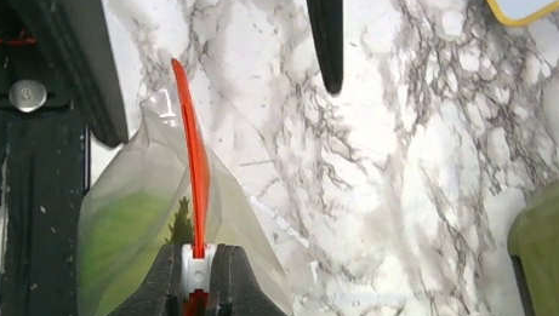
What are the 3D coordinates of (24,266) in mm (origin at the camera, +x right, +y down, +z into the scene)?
(-192, 82, 374)

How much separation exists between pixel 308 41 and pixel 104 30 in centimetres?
36.2

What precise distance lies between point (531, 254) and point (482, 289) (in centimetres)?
5.0

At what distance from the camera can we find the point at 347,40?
1.693ft

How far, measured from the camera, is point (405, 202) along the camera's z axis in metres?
0.464

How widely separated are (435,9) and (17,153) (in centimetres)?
42.0

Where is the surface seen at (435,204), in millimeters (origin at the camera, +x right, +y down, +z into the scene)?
(134, 41, 470)

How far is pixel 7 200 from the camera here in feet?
1.274

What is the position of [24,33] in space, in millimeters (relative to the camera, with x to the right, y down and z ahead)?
(-216, -106, 432)

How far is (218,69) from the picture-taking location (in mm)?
475

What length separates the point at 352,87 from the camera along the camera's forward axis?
49.6cm

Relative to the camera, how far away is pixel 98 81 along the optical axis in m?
0.138

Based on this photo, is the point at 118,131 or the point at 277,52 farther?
the point at 277,52

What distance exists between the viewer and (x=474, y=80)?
52.9 cm

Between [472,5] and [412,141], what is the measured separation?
0.176m

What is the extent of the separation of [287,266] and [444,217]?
147 millimetres

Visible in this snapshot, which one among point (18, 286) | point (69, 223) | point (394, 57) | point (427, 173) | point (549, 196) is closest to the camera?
point (18, 286)

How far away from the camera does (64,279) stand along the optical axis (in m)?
0.378

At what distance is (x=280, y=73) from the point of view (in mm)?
487

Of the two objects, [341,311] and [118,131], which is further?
[341,311]

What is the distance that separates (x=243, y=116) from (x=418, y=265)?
0.639 feet

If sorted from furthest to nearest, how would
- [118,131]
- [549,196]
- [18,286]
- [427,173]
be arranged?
[427,173]
[549,196]
[18,286]
[118,131]
